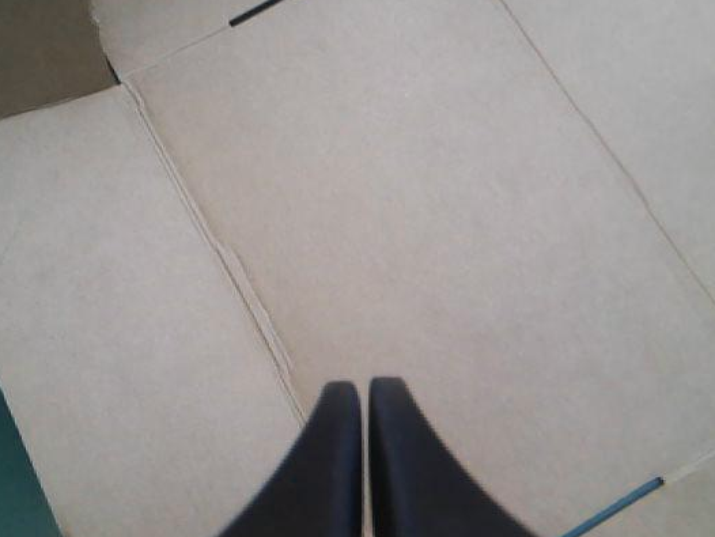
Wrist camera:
- lens-to-point (261, 441) distance: 29 centimetres
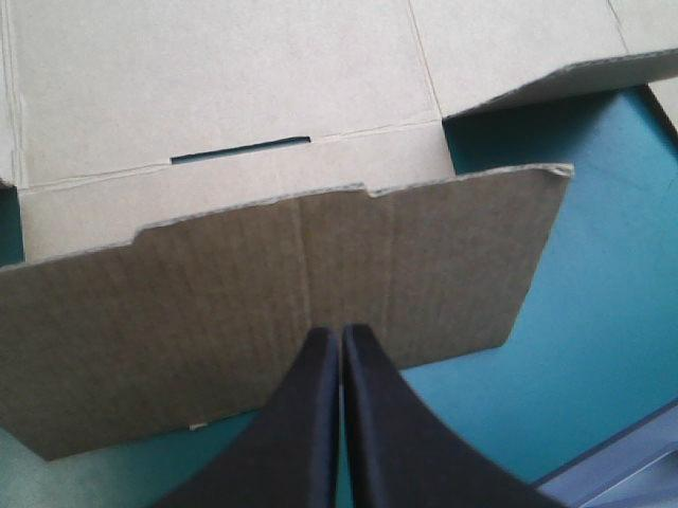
- lens-to-point (453, 169) distance: 24 centimetres
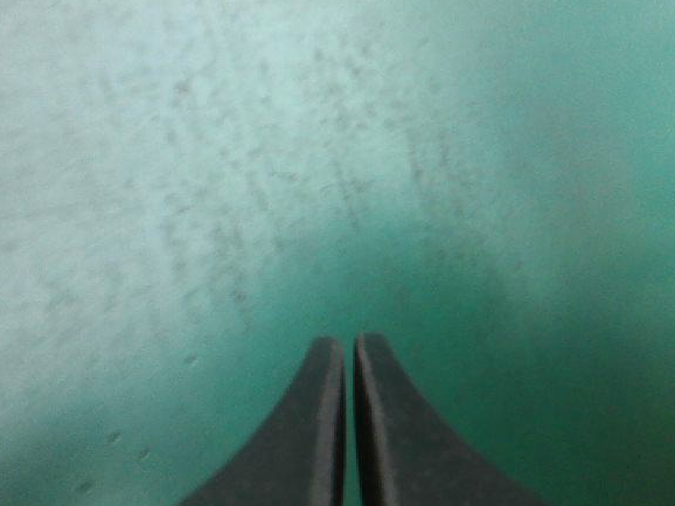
- lens-to-point (571, 55) distance: 43 centimetres
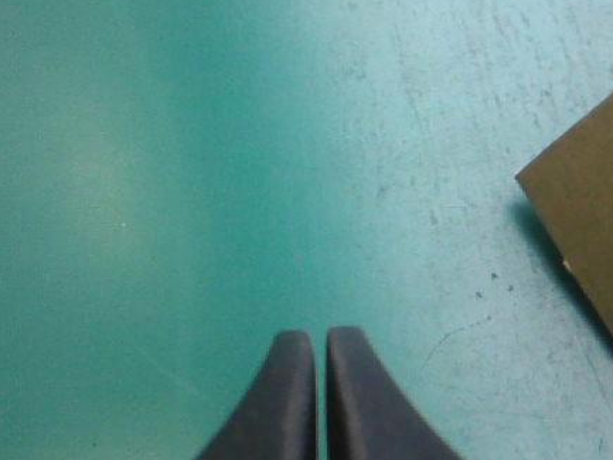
- lens-to-point (479, 343) distance: 37 centimetres
